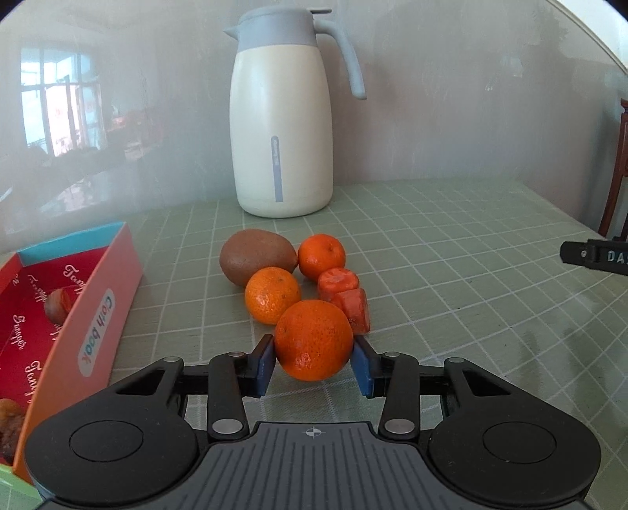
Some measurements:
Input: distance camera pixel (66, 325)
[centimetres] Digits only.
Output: 11.6
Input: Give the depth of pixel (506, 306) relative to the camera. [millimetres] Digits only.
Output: 204
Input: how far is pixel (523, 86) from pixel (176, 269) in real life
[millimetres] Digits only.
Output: 730
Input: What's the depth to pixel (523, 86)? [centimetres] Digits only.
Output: 41.8
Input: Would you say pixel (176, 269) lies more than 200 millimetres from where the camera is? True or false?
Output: True.
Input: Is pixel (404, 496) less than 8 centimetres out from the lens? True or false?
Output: True.
